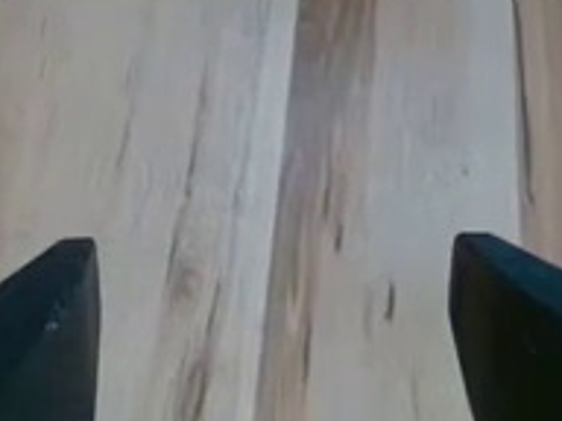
Farther one, pixel (209, 413) or pixel (144, 133)? Tell me briefly.
Pixel (144, 133).
Quick one: pixel (51, 320) nearer the lens than pixel (276, 100)?
yes
depth of pixel (458, 30)
Report lengths in mm. Tell me briefly.
Roughly 195mm.
Range to pixel (159, 182)? Report lengths in mm. Tell me briefly.
Around 182mm.
From the camera, how far is pixel (317, 285)? Report lengths in mm. Tell me briefly.
172mm or so.
